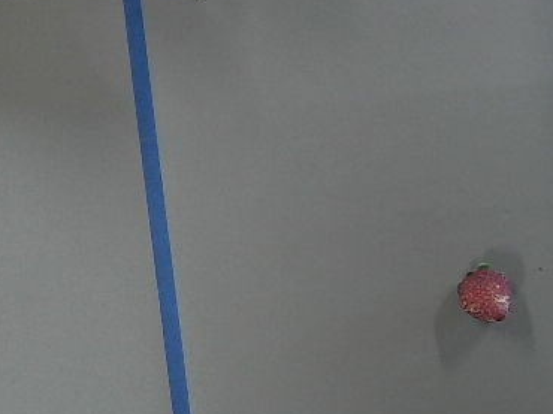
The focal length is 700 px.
The estimated depth of the small red strawberry at (484, 292) from the camera is 39 centimeters.
The small red strawberry at (484, 292) is approximately 3 centimeters in width.
